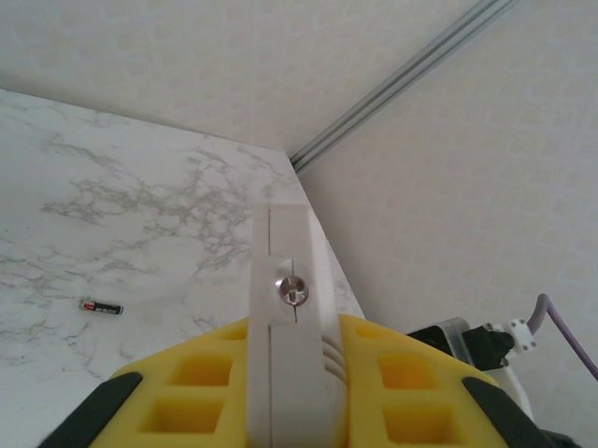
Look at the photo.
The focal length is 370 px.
Estimate how far from the lens the remote at [291, 308] is. Use centimetres. Digits only. 6.3
Camera distance of the spot at [374, 231]? Use centimetres. Digits only. 82.8
The spot at [59, 63] from the spot at [85, 21], distance? Use centimetres. Digits only. 7.0
Of the spot at [264, 310] and the spot at [285, 168], which lies nearer to the camera? spot at [264, 310]
